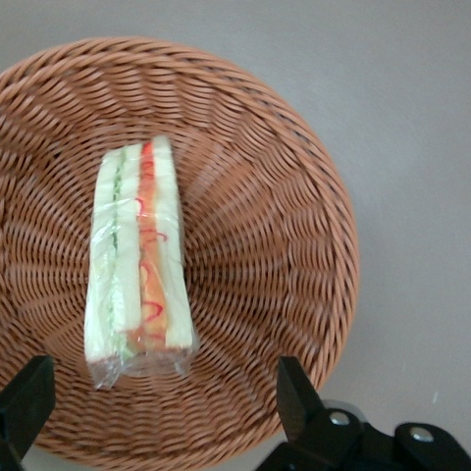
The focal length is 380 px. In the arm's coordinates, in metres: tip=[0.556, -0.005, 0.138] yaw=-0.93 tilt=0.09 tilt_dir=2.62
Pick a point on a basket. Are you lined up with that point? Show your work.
Basket: at (274, 196)
Going straight down, the gripper lands at: (174, 343)
Error right in the image: about 0.058 m
Error up in the image: about 0.060 m
Image right, in the arm's axes = (cos(yaw), sin(yaw)) = (cos(-0.93), sin(-0.93)) = (0.598, -0.802)
Image up, in the arm's axes = (-sin(yaw), cos(yaw)) = (0.802, 0.598)
Move = error right * image right + error up * image up = 0.058 * (0.598, -0.802) + 0.060 * (0.802, 0.598) = (0.083, -0.011) m
Target = tip + move = (0.556, -0.005) + (0.083, -0.011) = (0.639, -0.016) m
Distance to move = sqrt(0.083^2 + (-0.011)^2) = 0.084 m
Lined up (within 0.02 m)? 0.084 >= 0.02, so no
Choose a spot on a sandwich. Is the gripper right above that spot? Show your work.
Sandwich: at (137, 255)
Going straight down, the gripper lands at: (174, 343)
Error right in the image: about -0.022 m
Error up in the image: about 0.036 m
Image right, in the arm's axes = (cos(yaw), sin(yaw)) = (cos(-0.93), sin(-0.93)) = (0.598, -0.802)
Image up, in the arm's axes = (-sin(yaw), cos(yaw)) = (0.802, 0.598)
Move = error right * image right + error up * image up = -0.022 * (0.598, -0.802) + 0.036 * (0.802, 0.598) = (0.016, 0.039) m
Target = tip + move = (0.556, -0.005) + (0.016, 0.039) = (0.572, 0.034) m
Distance to move = sqrt(0.016^2 + 0.039^2) = 0.042 m
Lined up (within 0.02 m)? 0.042 >= 0.02, so no
